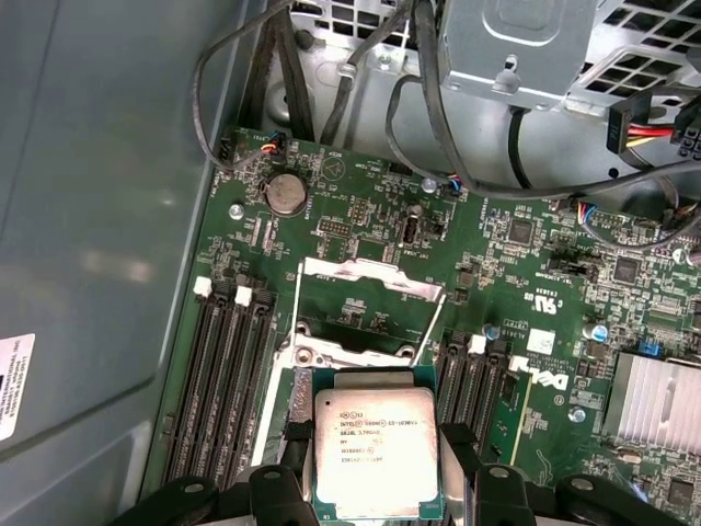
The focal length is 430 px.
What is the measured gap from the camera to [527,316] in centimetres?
22.3

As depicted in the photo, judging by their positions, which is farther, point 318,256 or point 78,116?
point 318,256

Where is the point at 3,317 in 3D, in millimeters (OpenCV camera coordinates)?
(-89, 12, 110)

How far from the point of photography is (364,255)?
22.4cm

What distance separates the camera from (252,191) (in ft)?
0.740

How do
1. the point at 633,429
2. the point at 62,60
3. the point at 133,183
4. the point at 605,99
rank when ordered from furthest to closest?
the point at 605,99 > the point at 633,429 > the point at 133,183 > the point at 62,60

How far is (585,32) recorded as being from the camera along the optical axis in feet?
0.472

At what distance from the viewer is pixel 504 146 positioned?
0.239 m

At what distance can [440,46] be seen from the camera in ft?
0.493

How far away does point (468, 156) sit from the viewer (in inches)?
9.44

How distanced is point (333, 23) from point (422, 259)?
0.430 ft

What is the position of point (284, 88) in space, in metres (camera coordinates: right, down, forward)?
(-0.037, -0.101, 0.241)

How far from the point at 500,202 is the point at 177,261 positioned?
0.167 meters

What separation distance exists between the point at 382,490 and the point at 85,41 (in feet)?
0.535

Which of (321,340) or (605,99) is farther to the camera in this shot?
(605,99)

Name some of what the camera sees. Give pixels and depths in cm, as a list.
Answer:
- cpu cover (378, 277): 22.3 cm
- finned heatsink (657, 400): 21.1 cm

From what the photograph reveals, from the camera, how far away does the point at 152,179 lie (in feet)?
0.556

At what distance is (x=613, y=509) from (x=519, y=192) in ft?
0.522
